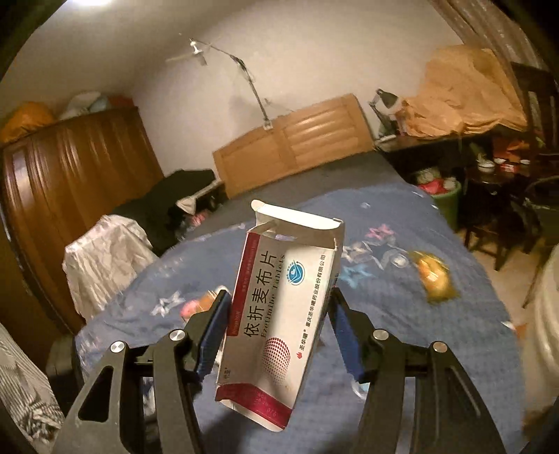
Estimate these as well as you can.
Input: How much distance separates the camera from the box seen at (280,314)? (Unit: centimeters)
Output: 11.0 centimeters.
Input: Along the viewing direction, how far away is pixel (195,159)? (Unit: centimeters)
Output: 212.9 centimeters.
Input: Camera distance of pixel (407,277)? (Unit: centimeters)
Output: 32.3 centimeters.
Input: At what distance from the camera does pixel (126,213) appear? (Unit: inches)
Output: 62.8 inches.
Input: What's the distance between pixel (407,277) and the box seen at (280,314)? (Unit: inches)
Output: 12.1 inches.
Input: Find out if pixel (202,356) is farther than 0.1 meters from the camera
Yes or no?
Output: No.
